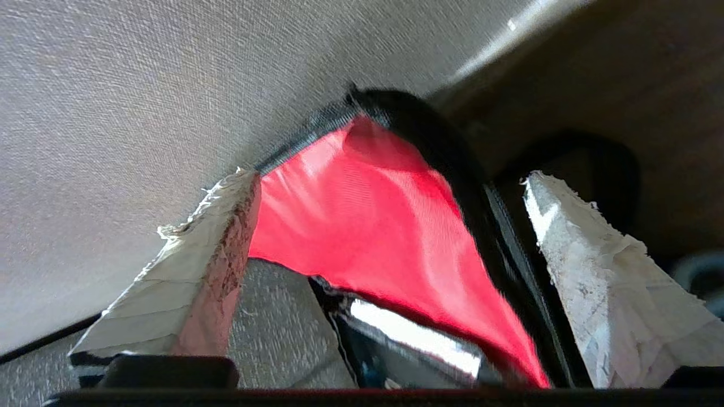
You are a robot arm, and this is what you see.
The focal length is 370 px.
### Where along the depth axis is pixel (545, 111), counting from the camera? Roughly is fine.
around 28cm

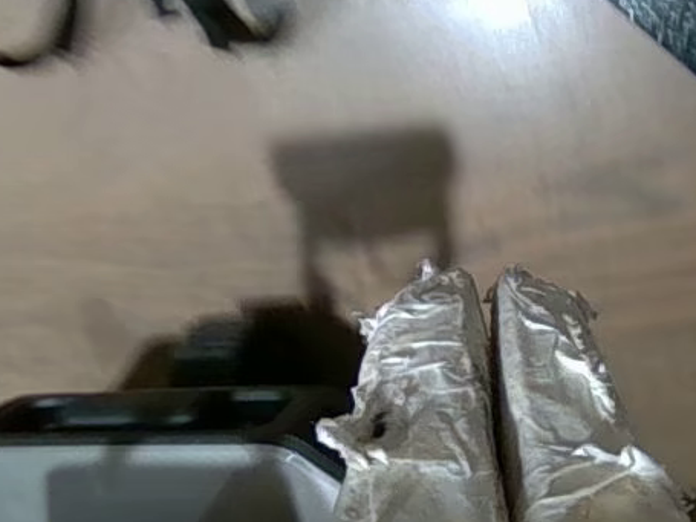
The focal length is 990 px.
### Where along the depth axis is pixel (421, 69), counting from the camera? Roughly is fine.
around 73cm

